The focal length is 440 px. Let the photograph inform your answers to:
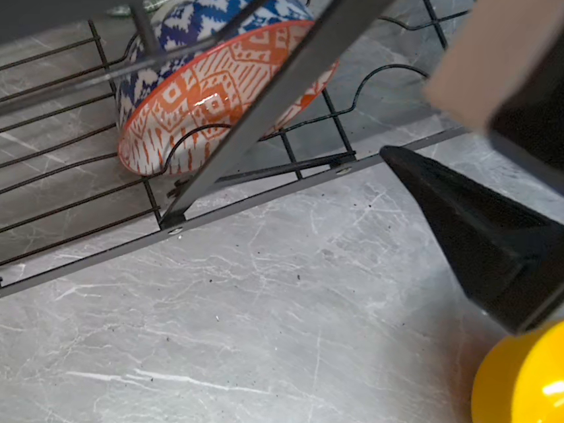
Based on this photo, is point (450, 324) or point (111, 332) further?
point (450, 324)

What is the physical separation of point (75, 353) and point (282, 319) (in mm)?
130

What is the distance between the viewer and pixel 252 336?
28.4 cm

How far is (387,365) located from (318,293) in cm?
6.0

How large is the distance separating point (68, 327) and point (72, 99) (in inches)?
5.35

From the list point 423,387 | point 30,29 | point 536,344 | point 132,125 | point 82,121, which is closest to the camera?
point 30,29

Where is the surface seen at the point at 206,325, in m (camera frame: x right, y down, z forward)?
(-0.047, 0.066, 0.274)

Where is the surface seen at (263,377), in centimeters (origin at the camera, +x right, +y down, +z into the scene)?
(-1.3, 9.5, 28.2)

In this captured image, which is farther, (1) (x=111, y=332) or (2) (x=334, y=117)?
(2) (x=334, y=117)

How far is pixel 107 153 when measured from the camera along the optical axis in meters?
0.264

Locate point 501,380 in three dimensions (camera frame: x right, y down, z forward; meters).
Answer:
(0.108, 0.085, 0.288)

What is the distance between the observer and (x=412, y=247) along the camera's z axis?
33.6 cm

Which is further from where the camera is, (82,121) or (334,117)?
(334,117)

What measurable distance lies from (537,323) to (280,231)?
15.5 cm

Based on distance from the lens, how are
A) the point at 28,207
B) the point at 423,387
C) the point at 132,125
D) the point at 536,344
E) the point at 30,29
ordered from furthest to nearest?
the point at 423,387, the point at 536,344, the point at 28,207, the point at 132,125, the point at 30,29

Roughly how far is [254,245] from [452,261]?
13.3cm

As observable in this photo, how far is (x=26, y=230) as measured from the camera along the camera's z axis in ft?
0.780

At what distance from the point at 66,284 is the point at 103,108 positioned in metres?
0.109

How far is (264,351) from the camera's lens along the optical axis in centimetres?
28.5

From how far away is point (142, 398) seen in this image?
251 millimetres

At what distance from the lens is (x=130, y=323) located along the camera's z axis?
0.255 meters

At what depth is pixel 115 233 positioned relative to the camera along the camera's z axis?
26.0 centimetres

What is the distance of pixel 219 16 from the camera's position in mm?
181
